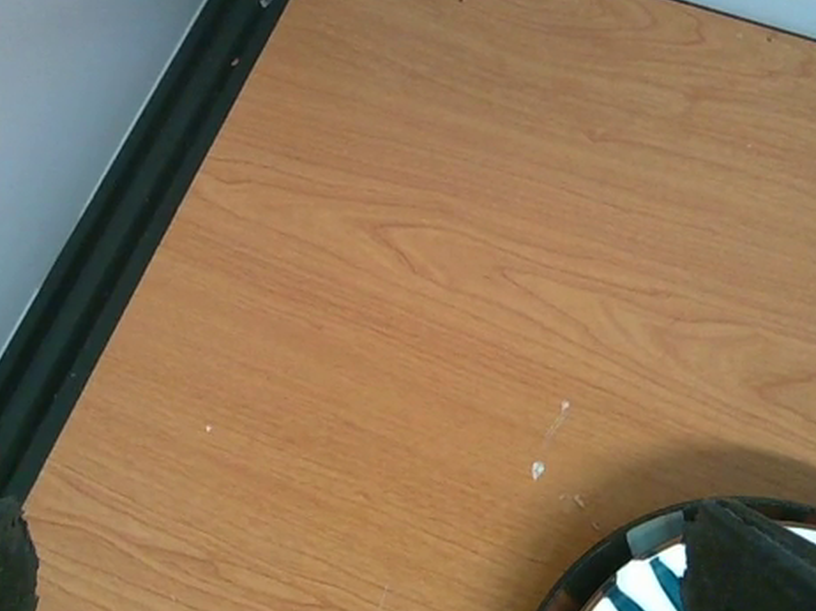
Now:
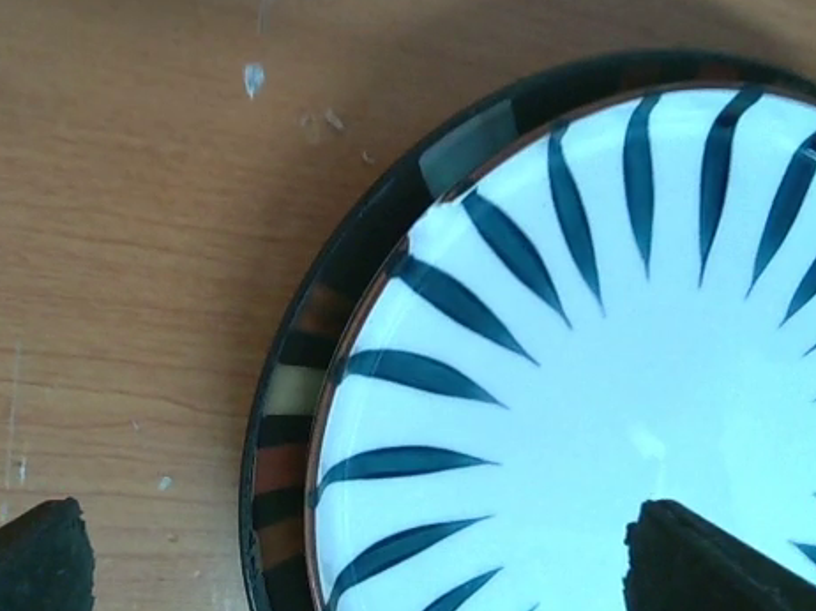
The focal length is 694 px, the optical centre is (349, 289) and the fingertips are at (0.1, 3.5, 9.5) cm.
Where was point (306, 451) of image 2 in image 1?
out of view
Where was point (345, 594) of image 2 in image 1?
out of view
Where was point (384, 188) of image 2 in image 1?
[605, 544]
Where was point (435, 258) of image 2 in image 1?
[631, 593]
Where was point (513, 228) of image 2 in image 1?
[680, 586]
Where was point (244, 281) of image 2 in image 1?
[514, 582]
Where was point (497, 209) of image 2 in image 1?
[671, 572]
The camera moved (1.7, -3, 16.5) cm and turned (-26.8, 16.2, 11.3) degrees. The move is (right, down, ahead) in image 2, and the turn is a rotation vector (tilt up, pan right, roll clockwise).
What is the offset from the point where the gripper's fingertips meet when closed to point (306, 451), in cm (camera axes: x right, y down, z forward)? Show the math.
Match in image 1: out of view, so can't triangulate
Depth ≈ 16.0 cm
Right of the camera = (x - centre x) × depth / focal length = (306 - 349) × 16.0 / 694 = -1.0 cm
Down from the camera = (y - centre y) × depth / focal length = (451 - 289) × 16.0 / 694 = 3.7 cm
From the fingertips = (right, down, depth) - fingertips = (-1.0, 3.7, 16.0) - (0.1, 3.5, 9.5) = (-1.1, 0.2, 6.5) cm
Between the fingers? no
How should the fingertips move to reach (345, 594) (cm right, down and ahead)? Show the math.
Match in image 1: out of view, so can't triangulate
Depth ≈ 16.9 cm
Right of the camera = (x - centre x) × depth / focal length = (345 - 349) × 16.9 / 694 = -0.1 cm
Down from the camera = (y - centre y) × depth / focal length = (594 - 289) × 16.9 / 694 = 7.4 cm
From the fingertips = (right, down, depth) - fingertips = (-0.1, 7.4, 16.9) - (0.1, 3.5, 9.5) = (-0.2, 3.9, 7.4) cm
Between the fingers? no
